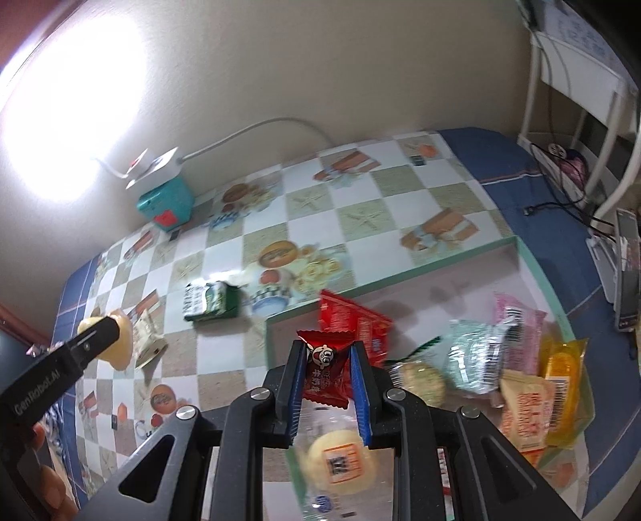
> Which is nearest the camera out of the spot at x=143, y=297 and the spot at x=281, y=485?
spot at x=281, y=485
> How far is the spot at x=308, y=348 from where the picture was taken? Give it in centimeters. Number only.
11.9
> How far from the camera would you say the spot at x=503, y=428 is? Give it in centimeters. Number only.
12.5
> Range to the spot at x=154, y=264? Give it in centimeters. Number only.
35.5
